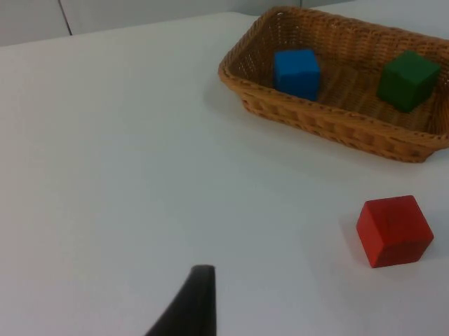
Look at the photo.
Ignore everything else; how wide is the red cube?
67 mm.

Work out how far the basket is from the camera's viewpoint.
513 mm.

